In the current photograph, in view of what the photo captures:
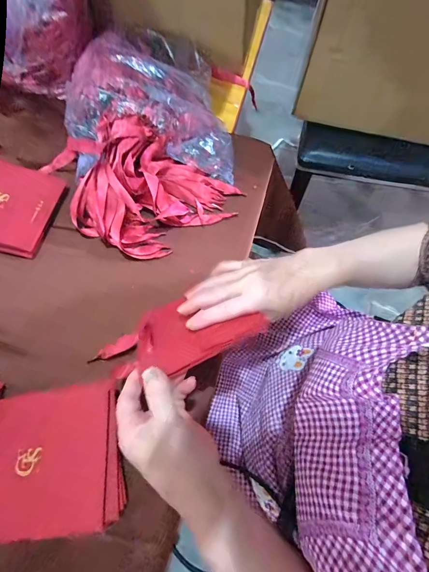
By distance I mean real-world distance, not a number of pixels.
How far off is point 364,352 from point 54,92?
0.747 m

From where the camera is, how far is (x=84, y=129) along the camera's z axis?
48.4 cm

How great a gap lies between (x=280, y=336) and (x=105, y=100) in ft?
1.649

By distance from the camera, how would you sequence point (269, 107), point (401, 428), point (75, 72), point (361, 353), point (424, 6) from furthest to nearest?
point (269, 107) → point (75, 72) → point (424, 6) → point (361, 353) → point (401, 428)

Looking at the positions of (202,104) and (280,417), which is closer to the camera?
(280,417)

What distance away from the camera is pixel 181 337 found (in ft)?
0.987

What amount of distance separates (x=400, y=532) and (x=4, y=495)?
363mm

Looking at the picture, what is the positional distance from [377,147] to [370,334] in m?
0.509

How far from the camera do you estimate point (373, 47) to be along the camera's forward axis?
508 mm

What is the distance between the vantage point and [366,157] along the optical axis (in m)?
0.593

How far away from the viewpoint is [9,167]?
1.559 feet

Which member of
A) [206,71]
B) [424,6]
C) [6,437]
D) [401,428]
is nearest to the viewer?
[401,428]

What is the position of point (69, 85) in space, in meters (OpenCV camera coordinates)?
(-0.272, -0.378, 0.520)

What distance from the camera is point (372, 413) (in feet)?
0.774

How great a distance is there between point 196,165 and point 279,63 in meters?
1.364

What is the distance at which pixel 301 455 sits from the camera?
26.2cm

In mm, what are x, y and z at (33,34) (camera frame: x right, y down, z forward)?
(-324, -449, 494)

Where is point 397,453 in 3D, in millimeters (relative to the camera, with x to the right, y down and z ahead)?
(130, 119, 195)

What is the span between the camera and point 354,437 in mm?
236

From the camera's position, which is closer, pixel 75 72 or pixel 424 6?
pixel 424 6

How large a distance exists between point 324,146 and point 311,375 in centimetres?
52.8

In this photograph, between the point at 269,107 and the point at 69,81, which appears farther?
the point at 269,107

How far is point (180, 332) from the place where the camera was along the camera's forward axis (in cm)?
30.5
